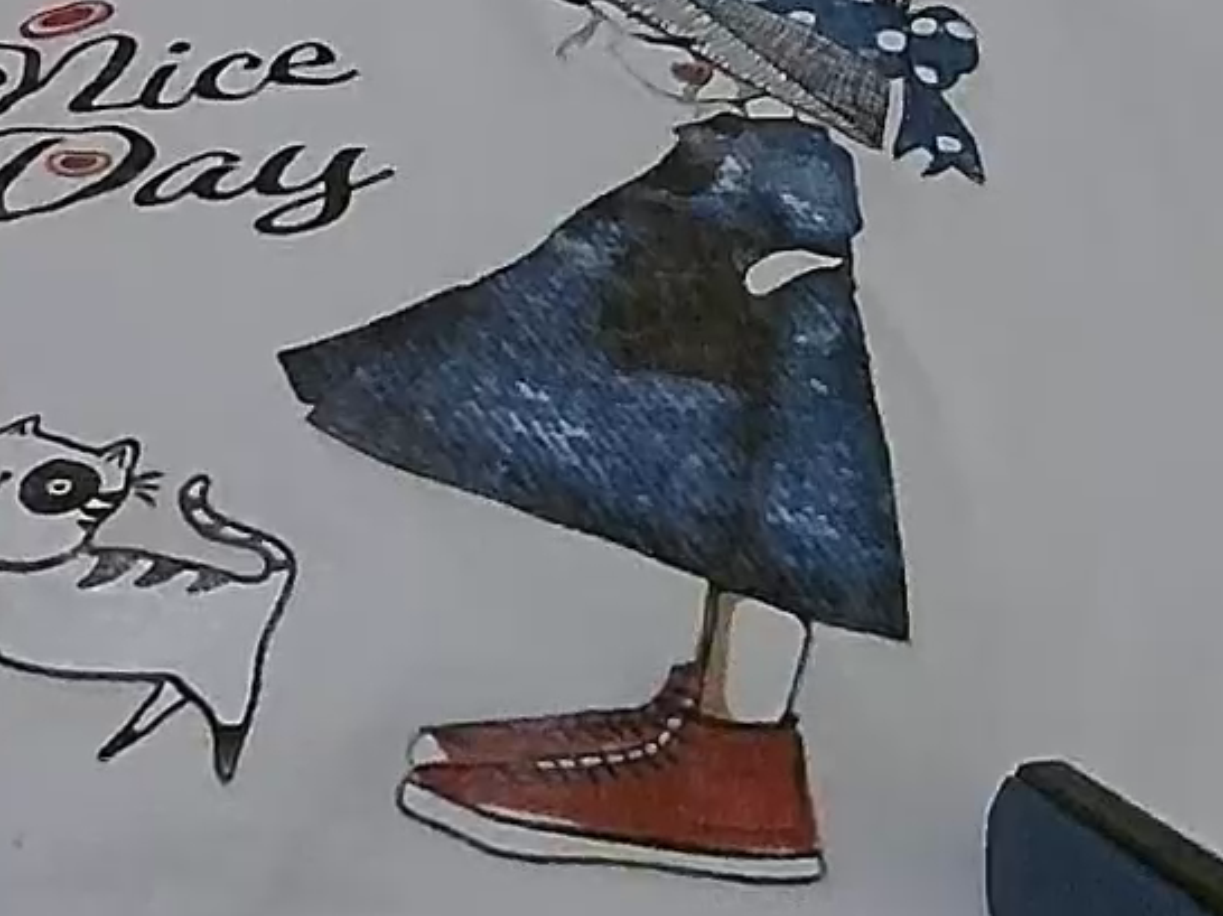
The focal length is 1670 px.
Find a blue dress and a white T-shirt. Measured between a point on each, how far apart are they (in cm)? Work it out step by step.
Blue dress: pixel (605, 386), depth ~ 19.1 cm
White T-shirt: pixel (45, 175), depth ~ 22.6 cm
Difference in the image plane ~ 8.0 cm
Depth difference = 22.6 - 19.1 = 3.5 cm
Straight-line distance = sqrt(difference in the image plane**2 + depth difference**2) = sqrt(8.0**2 + 3.5**2) = 8.7 cm
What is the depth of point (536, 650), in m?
0.163
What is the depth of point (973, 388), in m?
0.187
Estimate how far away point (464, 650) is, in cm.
16.4
